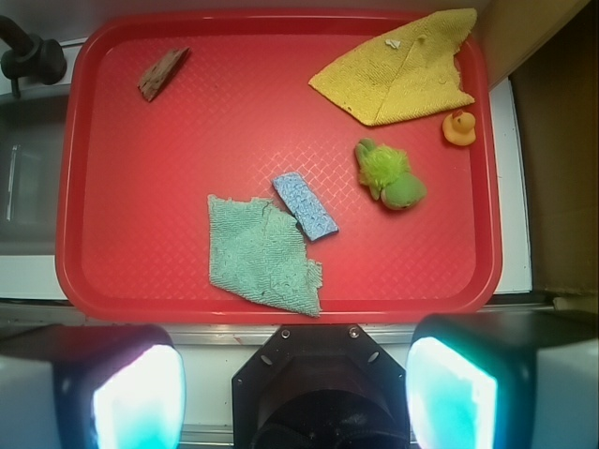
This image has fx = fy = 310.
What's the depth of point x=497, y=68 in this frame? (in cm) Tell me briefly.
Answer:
The range from the camera to point x=497, y=68 is 30 centimetres.
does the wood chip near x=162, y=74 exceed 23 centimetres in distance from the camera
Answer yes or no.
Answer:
yes
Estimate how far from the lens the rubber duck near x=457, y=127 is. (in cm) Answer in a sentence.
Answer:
Looking through the camera, the rubber duck near x=457, y=127 is about 31 centimetres away.
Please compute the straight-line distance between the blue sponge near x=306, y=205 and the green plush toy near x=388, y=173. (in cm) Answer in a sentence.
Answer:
The real-world distance between the blue sponge near x=306, y=205 and the green plush toy near x=388, y=173 is approximately 8 centimetres.
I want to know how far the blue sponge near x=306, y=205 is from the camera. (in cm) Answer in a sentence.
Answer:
Seen from the camera, the blue sponge near x=306, y=205 lies at a depth of 30 centimetres.
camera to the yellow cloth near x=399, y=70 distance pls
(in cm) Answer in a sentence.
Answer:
Looking through the camera, the yellow cloth near x=399, y=70 is about 32 centimetres away.
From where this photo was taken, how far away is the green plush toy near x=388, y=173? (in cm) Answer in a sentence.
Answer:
The estimated depth of the green plush toy near x=388, y=173 from the camera is 29 centimetres.
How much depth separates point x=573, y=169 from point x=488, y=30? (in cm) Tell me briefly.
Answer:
The range offset of point x=488, y=30 beyond point x=573, y=169 is 4 centimetres.
